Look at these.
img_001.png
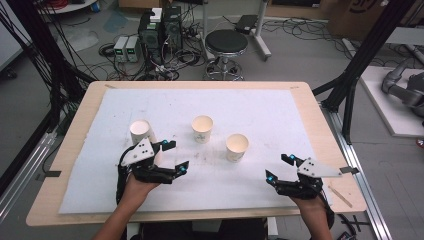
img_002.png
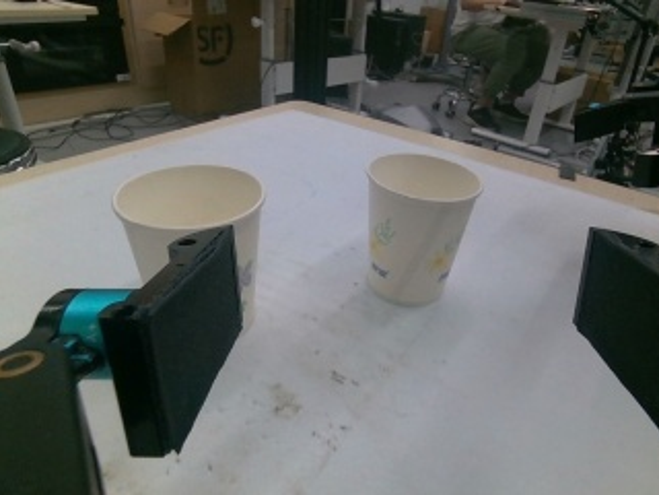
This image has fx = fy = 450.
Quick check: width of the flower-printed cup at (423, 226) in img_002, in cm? 5.7
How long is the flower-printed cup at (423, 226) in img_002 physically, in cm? 9.8
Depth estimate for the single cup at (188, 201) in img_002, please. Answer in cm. 25.0
